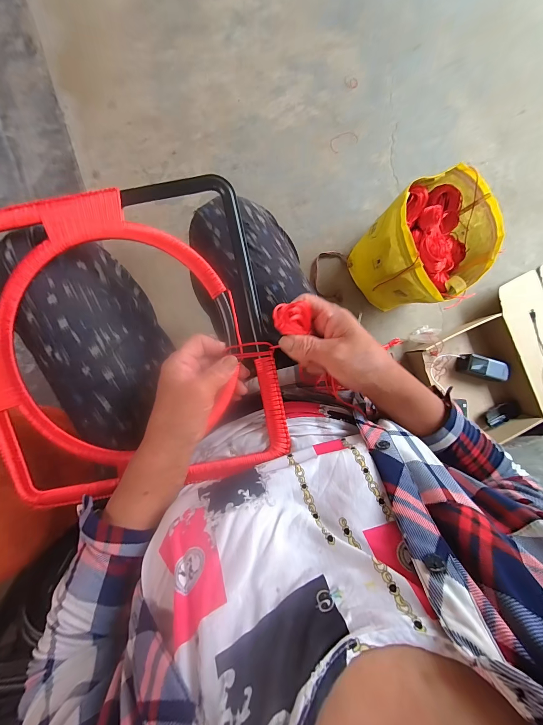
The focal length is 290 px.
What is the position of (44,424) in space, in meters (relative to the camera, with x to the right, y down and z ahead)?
(-0.260, 0.071, 0.333)

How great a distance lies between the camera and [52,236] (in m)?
0.307

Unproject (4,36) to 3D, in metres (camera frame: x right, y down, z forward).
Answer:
(-0.653, -0.798, 0.711)

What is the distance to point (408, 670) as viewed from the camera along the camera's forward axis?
0.156m

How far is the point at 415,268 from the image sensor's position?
59.2cm

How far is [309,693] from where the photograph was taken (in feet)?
0.499

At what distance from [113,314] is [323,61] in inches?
37.06

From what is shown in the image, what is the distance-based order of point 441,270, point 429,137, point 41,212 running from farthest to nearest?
point 429,137
point 441,270
point 41,212

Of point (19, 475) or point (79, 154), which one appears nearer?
point (19, 475)

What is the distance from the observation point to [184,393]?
0.930 feet

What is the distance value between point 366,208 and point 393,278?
298 mm

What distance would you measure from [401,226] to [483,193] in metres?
0.190

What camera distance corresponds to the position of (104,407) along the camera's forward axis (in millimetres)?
333

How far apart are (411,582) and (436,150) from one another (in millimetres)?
1038

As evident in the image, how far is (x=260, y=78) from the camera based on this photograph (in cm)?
76.6

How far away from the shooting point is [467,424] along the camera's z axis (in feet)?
1.107

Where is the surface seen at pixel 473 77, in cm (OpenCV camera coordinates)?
(62.8, -88.4, 90.2)

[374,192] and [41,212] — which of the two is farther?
[374,192]

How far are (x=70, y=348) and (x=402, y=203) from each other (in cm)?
62.4

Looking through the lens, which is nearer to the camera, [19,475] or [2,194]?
[19,475]

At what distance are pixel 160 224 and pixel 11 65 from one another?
0.511 meters

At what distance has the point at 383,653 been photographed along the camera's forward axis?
163 mm

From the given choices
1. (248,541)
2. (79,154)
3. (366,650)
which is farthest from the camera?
(79,154)
